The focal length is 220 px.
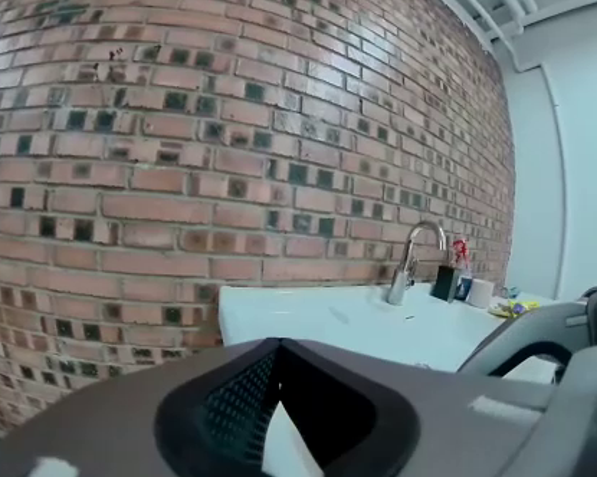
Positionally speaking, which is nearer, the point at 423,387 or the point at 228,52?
the point at 423,387

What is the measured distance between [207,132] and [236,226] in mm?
219

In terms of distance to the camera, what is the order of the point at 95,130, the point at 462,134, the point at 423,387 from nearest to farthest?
the point at 423,387 → the point at 95,130 → the point at 462,134

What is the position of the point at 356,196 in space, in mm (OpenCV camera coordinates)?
(162, -118, 597)

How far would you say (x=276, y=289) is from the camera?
525 mm

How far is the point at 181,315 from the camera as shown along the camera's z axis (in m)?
0.44

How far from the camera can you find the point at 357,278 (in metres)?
0.64

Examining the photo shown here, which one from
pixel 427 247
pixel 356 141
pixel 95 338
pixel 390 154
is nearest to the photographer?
pixel 95 338

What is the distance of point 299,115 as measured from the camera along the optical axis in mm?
501

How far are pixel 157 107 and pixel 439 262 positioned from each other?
1054 mm

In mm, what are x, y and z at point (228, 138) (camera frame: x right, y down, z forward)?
(-154, -224, 439)

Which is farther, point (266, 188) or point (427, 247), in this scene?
point (427, 247)

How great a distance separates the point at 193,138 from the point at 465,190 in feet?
3.54

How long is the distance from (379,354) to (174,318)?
17.85 inches

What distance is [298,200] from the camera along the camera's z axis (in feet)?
1.73

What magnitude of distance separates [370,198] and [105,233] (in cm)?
67.8

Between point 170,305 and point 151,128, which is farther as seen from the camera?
point 170,305

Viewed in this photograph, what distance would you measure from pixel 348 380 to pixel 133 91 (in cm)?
59.0

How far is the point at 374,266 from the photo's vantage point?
66.0cm

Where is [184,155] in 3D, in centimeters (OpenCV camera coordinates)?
(-24.0, -17.7, 40.6)

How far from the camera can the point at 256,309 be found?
1.486 ft

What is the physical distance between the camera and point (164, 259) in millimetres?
415

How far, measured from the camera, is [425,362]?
0.39 m
